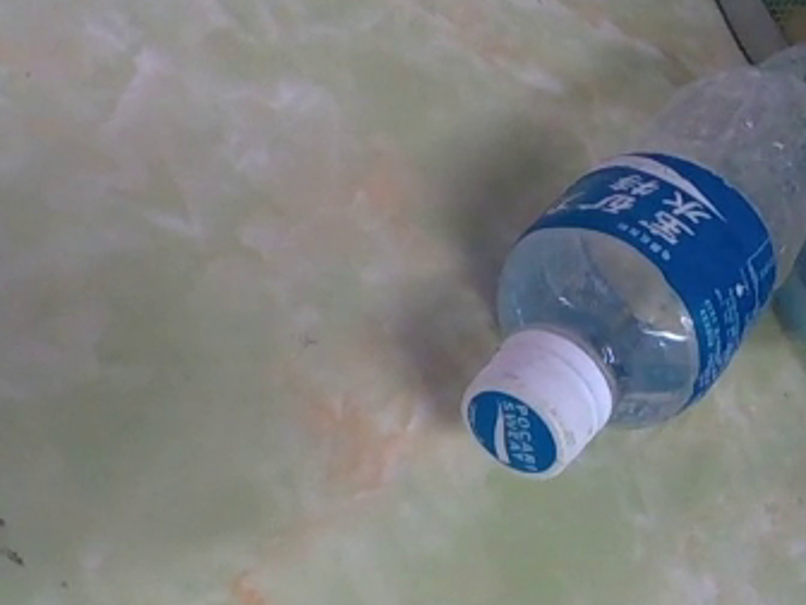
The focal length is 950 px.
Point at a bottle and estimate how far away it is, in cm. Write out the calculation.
Location: (632, 291)
Endpoints: (569, 189), (733, 353)
Span in pixels = sqrt((733 - 569)^2 + (353 - 189)^2) = 232 px
Actual span ≈ 5.9 cm
Depth = focal length * actual span / span in pixels = 950 * 5.9 / 232 = 24.2 cm
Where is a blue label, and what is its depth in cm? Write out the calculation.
Location: (658, 202)
Endpoints: (595, 170), (745, 329)
Span in pixels = sqrt((745 - 595)^2 + (329 - 170)^2) = 219 px
Actual span ≈ 5.7 cm
Depth = focal length * actual span / span in pixels = 950 * 5.7 / 219 = 24.7 cm
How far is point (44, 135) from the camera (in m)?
0.218
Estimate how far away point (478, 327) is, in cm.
26.9
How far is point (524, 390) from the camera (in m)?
0.215
